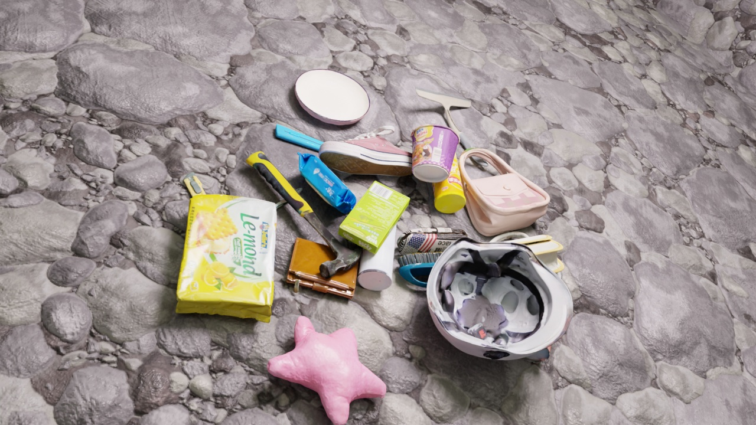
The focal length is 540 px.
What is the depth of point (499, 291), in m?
0.951
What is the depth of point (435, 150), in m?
1.169
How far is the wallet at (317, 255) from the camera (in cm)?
103.2
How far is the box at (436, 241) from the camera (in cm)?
115.2
